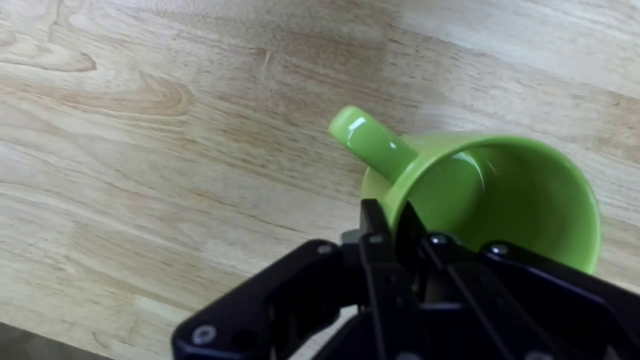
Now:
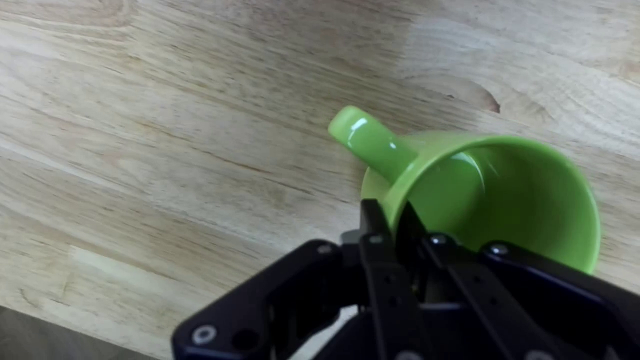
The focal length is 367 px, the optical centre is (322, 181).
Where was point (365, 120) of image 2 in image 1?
moved
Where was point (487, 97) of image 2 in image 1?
hidden
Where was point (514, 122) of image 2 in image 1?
hidden
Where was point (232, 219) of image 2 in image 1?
hidden
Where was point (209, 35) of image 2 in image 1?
[252, 121]
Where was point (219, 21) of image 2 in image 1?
[260, 110]
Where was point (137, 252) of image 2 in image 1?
[192, 300]
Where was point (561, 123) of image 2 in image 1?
hidden
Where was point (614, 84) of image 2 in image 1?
[588, 155]
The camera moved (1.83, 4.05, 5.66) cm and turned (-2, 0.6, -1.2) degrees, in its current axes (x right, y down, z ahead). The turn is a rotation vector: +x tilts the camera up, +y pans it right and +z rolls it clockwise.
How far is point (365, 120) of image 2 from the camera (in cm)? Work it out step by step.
Match in image 1: it moved, so can't triangulate
Depth by eye ≈ 17.0 cm
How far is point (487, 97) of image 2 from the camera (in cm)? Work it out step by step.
Match in image 1: hidden, so can't triangulate
Depth by eye ≈ 26.7 cm
